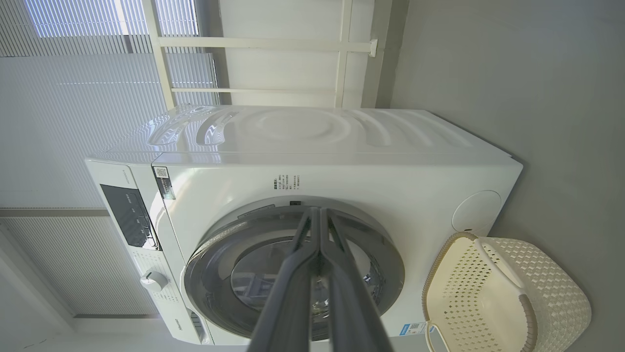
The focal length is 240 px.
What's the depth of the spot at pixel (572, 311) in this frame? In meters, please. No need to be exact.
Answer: 0.31 meters, roughly.
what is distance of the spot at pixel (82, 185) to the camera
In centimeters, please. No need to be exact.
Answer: Estimated at 136 centimeters.
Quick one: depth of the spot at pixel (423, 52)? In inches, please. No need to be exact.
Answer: 33 inches.
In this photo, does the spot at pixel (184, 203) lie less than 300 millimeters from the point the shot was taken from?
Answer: No
